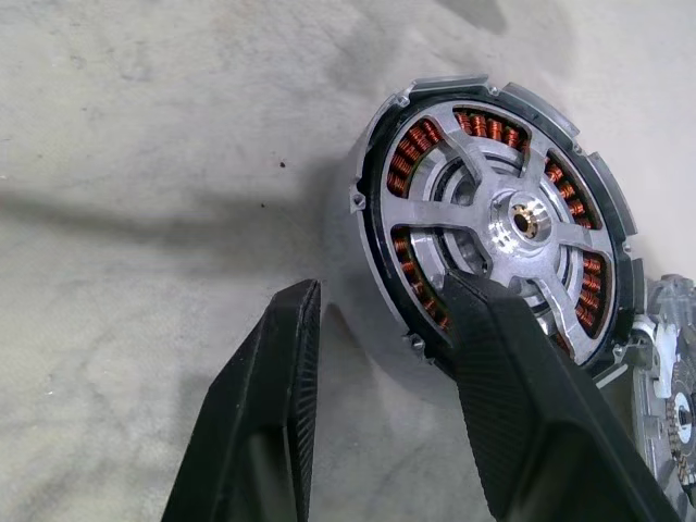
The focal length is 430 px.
Am I right that the motor housing near (412, 152) is closer to the camera than the spot at pixel (494, 499), or not?
Answer: no
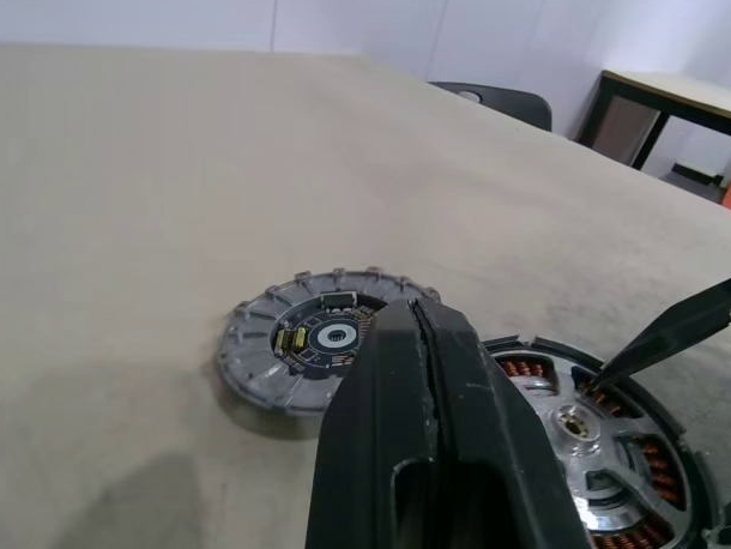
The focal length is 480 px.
Am I right that the lid near (321, 350) is closer to the camera than the spot at pixel (514, 394), or not?
Answer: no
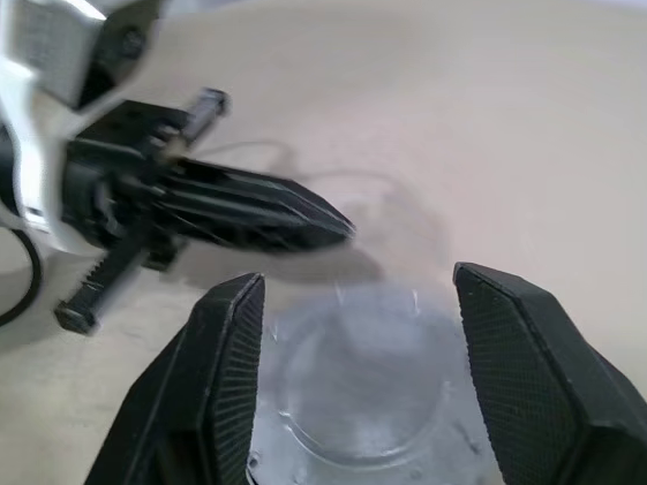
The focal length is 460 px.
Am I right that the spot at pixel (532, 362) is closer to the camera than the round grey lid near (359, 378), or not?
Answer: yes
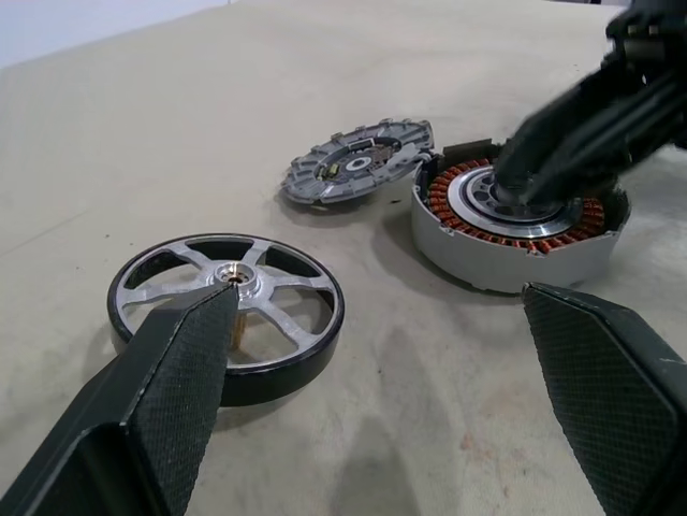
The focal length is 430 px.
Am I right that the rotor near (281, 383) is closer to the camera than the spot at pixel (483, 299), or not?
Answer: yes
